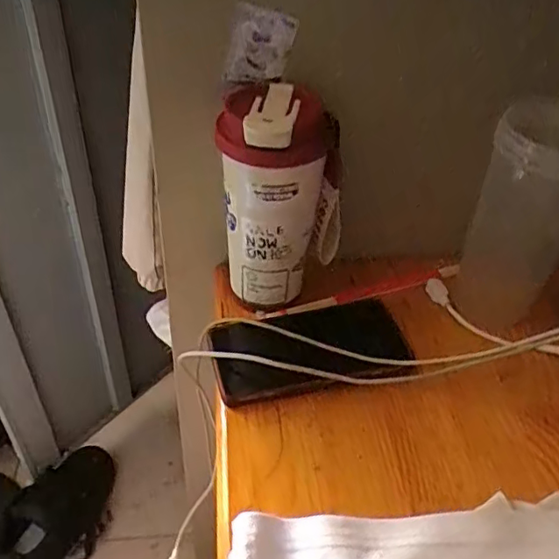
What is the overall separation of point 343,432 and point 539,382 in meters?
0.176

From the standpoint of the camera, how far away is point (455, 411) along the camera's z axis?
0.448 metres

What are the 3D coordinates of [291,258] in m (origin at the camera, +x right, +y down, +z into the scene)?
(0.010, -0.018, 0.481)

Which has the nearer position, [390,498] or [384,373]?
[390,498]

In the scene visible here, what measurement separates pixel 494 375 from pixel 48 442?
3.083 ft

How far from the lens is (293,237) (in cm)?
46.5

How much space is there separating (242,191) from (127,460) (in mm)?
1077

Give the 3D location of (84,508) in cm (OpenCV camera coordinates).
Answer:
(-38.6, 45.4, 112.6)

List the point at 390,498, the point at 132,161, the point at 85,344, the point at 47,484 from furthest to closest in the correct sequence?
the point at 47,484, the point at 85,344, the point at 132,161, the point at 390,498

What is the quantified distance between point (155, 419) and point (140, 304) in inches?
15.69

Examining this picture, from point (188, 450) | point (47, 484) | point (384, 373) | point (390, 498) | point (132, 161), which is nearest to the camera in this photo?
point (390, 498)

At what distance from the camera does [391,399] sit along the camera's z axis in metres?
0.450

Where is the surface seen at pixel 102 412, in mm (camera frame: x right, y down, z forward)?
(-361, 272, 1164)

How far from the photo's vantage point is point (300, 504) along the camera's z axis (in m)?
0.394

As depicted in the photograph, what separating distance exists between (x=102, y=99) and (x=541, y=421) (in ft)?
1.450

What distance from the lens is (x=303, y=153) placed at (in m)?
0.426

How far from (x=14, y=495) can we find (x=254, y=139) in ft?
3.348

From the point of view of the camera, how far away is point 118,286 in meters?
1.031

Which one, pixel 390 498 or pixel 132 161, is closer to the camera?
pixel 390 498

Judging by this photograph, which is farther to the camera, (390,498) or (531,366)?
(531,366)

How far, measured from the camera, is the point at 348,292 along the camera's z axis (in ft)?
1.786

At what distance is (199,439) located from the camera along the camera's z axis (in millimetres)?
1276

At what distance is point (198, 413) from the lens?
1300 mm
